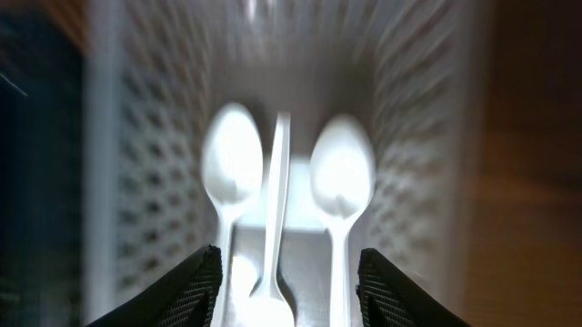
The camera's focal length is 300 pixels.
[request] Tell me whether the white spoon at (x=267, y=309) is left or right of the end effector.
[reply] left
[request] Hand frame: the white spoon at (x=267, y=309)'s up/down offset from the tool axis?
[reply] 96 mm down
[request] What forward distance along the tool axis separates the fingertips from the white spoon at (x=267, y=309)?
[reply] roughly 63 mm
